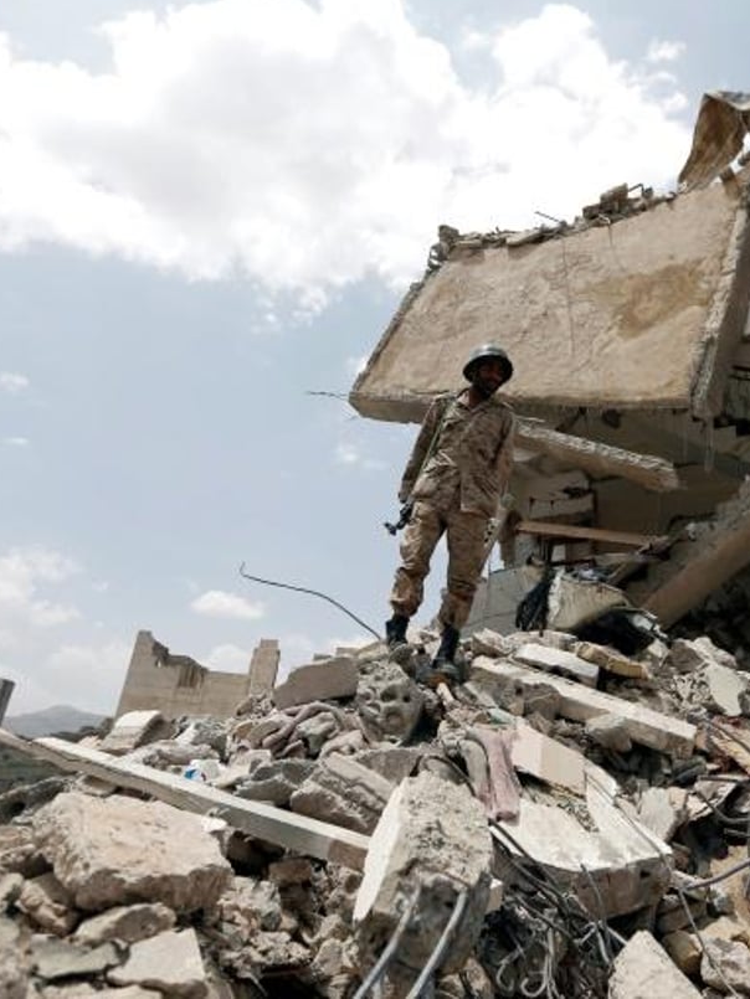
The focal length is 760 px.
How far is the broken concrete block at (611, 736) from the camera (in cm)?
384.6
